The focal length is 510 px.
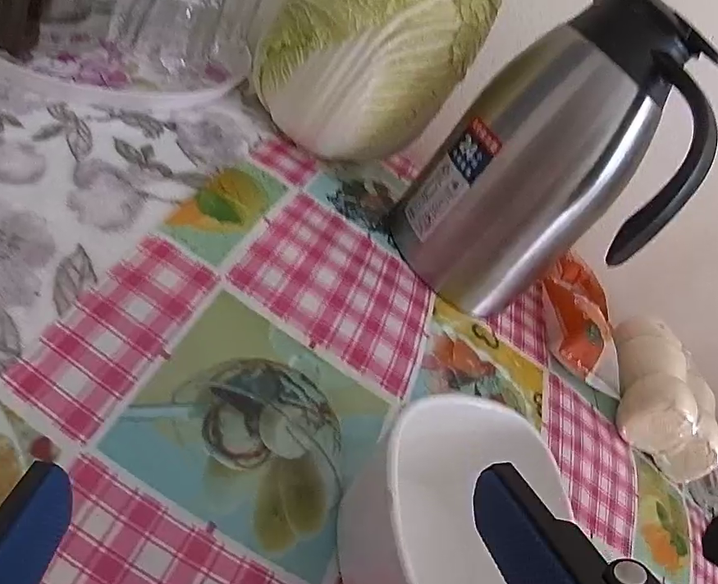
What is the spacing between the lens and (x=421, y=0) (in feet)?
0.94

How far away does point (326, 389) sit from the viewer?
0.26 m

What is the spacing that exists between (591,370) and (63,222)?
0.40 m

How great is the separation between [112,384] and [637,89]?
34.2 cm

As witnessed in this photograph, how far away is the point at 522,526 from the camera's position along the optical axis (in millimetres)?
90

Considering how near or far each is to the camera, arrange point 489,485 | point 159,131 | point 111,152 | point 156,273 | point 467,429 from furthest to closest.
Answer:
point 159,131 → point 111,152 → point 156,273 → point 467,429 → point 489,485

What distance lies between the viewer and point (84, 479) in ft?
0.54

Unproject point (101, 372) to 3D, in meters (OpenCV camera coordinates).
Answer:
(-0.111, 0.034, 0.196)

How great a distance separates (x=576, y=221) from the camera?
0.33 metres

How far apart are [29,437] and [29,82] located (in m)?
0.26

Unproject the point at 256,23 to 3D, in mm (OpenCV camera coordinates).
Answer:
(-92, -271, 447)

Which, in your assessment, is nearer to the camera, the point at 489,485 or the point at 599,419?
the point at 489,485

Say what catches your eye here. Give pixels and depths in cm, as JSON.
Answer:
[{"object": "tabletop", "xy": [189, 583], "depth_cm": 16.1}, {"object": "jug", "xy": [542, 156], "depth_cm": 30.7}, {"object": "square bowl", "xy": [436, 526], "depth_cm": 23.8}]

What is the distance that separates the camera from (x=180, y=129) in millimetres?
338

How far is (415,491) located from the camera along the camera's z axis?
0.801 ft

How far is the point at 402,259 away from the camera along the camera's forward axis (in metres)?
0.38

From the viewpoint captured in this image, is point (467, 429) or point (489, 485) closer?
point (489, 485)

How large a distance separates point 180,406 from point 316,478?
2.80 inches
